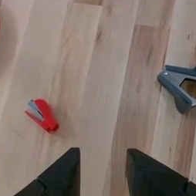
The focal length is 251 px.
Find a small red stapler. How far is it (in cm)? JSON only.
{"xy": [42, 116], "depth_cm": 28.1}
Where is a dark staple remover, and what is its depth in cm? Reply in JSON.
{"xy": [185, 76], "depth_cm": 27.4}
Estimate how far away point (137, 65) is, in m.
0.299
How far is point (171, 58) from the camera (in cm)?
29.7
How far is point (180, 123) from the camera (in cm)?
28.1
